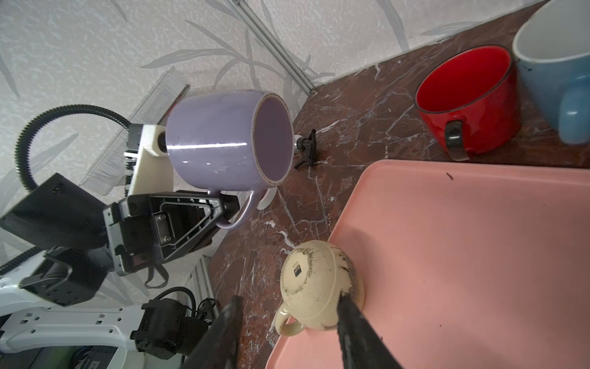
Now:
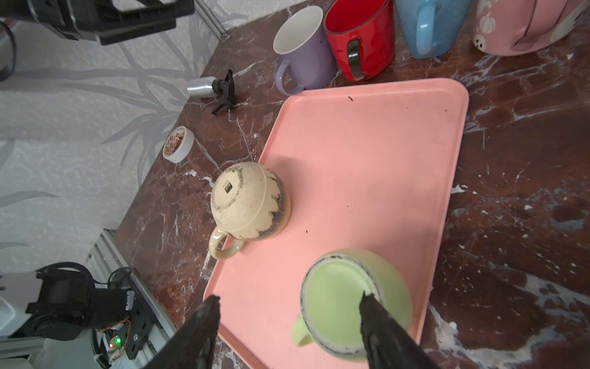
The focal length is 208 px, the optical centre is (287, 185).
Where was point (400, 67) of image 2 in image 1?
[531, 142]
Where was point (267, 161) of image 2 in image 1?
[342, 231]
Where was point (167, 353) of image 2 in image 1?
on the gripper
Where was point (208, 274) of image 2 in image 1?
[273, 340]
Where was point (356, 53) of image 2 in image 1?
[457, 136]
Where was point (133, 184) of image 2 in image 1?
hidden
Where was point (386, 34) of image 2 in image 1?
[504, 109]
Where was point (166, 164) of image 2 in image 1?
[252, 209]
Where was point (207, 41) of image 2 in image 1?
[297, 97]
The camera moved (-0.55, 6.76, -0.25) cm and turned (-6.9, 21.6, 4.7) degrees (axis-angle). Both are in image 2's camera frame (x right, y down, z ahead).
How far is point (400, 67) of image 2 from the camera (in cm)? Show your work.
In image 1: (531, 142)
Lens distortion: small, but non-square pixels can throw off triangulation
Depth ≈ 30.5 cm
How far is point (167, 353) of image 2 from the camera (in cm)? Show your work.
In image 1: it moves with the camera, so can't triangulate
Depth ≈ 6.2 cm
